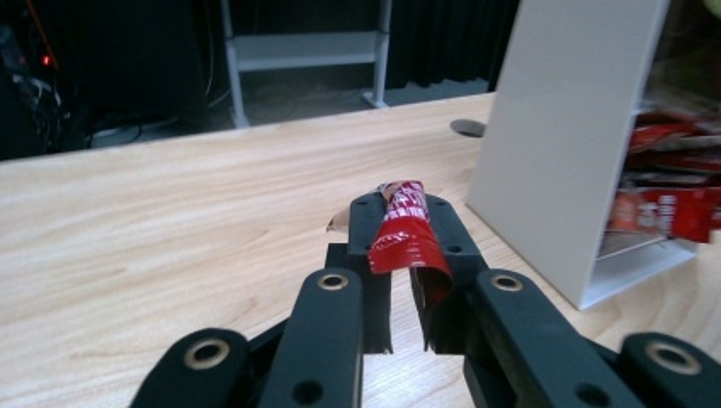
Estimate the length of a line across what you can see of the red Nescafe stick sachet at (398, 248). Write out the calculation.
Actual size ≈ 1.6 cm
Edges: (369, 258), (434, 237)
Apparent size = √((434 − 369)² + (258 − 237)²) = 68 px
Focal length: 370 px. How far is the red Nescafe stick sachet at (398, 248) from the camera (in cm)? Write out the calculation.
Depth = focal length × actual size ÷ apparent size = 370 × 1.6 ÷ 68 = 8.7 cm
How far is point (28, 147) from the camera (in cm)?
112.3
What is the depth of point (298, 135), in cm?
40.7
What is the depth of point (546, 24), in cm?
21.9
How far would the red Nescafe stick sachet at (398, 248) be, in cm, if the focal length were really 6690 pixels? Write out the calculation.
Depth = focal length × actual size ÷ apparent size = 6690 × 1.6 ÷ 68 = 157.4 cm
